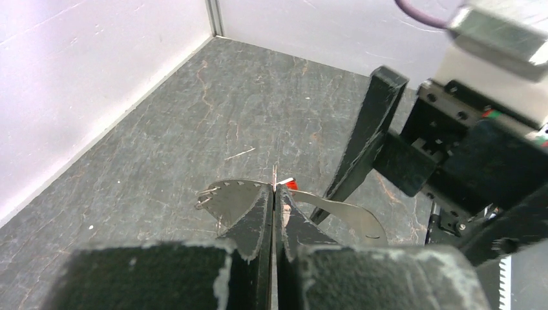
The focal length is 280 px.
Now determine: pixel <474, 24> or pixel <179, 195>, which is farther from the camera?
pixel <179, 195>
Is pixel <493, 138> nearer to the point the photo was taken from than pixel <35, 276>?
yes
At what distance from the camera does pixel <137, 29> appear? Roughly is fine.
26 inches
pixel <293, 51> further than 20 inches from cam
yes
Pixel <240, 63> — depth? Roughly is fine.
31 inches
